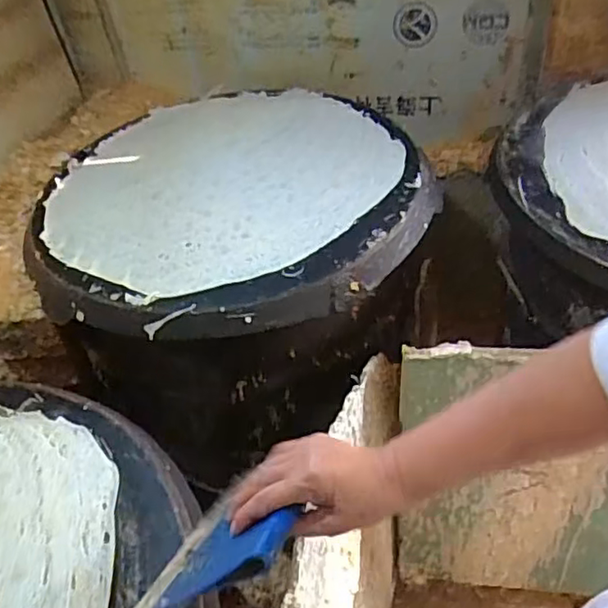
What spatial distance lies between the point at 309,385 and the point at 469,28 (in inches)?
31.65

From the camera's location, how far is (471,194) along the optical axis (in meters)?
1.349

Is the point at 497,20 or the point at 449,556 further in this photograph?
the point at 497,20

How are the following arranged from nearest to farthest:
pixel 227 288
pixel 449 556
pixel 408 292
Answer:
pixel 227 288
pixel 449 556
pixel 408 292

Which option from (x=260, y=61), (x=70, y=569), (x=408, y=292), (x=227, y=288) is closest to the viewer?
(x=70, y=569)

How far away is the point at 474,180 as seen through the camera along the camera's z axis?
1.351 meters

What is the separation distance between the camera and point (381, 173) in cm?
92.2

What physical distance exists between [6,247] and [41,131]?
0.329 meters

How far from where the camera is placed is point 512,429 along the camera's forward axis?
1.439 ft

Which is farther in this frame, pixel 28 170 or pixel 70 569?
pixel 28 170

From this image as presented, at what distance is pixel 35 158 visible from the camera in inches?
48.35

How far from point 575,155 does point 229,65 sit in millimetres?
771

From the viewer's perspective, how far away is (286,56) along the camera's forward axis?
1324mm

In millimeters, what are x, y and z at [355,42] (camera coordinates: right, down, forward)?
(106, -544, 1286)

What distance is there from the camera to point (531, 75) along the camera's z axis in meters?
1.312

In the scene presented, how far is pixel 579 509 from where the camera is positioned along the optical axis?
37.26 inches

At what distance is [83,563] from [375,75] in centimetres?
110.4

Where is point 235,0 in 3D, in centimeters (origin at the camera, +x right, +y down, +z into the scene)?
(-13.8, -61.4, 125.0)

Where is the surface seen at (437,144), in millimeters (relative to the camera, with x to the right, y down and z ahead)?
(292, -350, 1358)

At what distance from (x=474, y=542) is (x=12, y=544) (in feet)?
2.483

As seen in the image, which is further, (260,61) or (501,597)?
(260,61)

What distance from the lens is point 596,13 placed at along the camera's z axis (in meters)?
1.204

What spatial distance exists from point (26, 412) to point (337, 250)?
42.0cm
